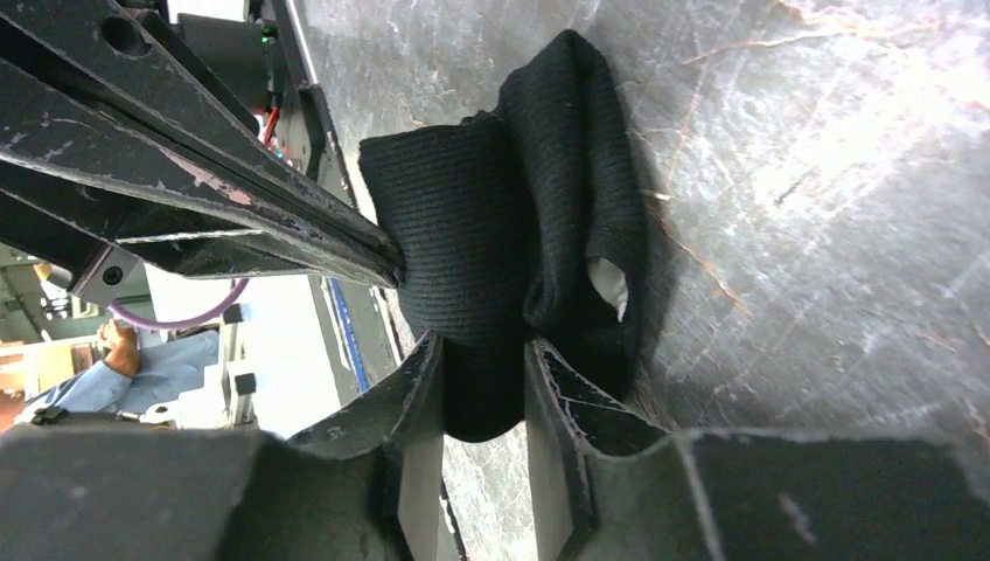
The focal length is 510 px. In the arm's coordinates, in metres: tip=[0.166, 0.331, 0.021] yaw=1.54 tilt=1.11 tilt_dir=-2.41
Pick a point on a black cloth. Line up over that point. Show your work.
Black cloth: pixel (503, 189)
Going straight down, the gripper lands at: (535, 328)
Offset right in the image ≈ 0.013 m (measured in the arm's xy plane; from this camera angle, the point appears left of the landing spot)
Offset up in the image ≈ 0.042 m
Image right, in the arm's axes = (cos(yaw), sin(yaw)) = (cos(1.54), sin(1.54)) = (0.031, 1.000)
Image up, in the arm's axes = (-sin(yaw), cos(yaw)) = (-1.000, 0.031)
Move = offset right × image right + offset up × image up = 0.013 × (0.031, 1.000) + 0.042 × (-1.000, 0.031) = (-0.042, 0.014) m
New position = tip + move = (0.166, 0.331) + (-0.042, 0.014) = (0.124, 0.345) m
Distance to move = √((-0.042)² + 0.014²) = 0.044 m
Lined up before the move (within 0.02 m)? 0.044 ≥ 0.02, so no
